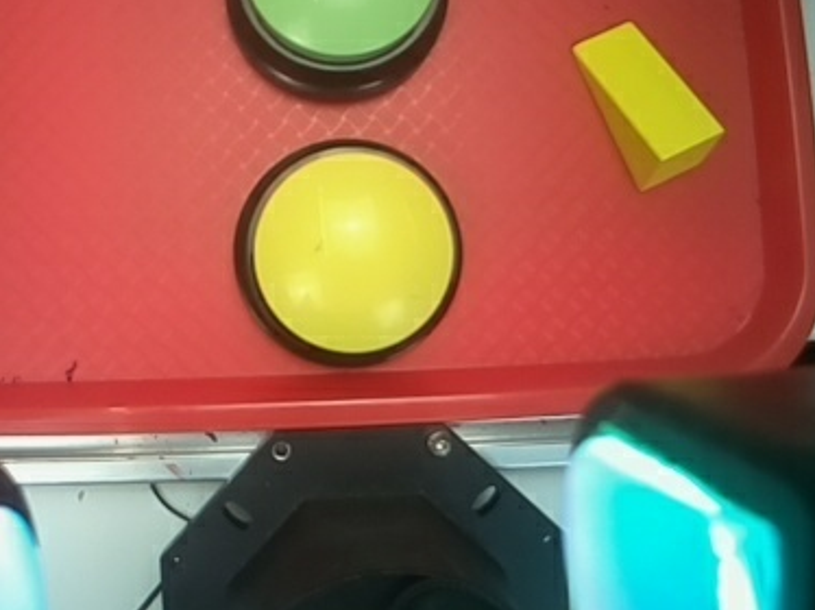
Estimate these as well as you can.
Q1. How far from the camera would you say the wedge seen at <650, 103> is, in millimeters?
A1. 280

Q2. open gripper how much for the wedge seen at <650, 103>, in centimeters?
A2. 3.4

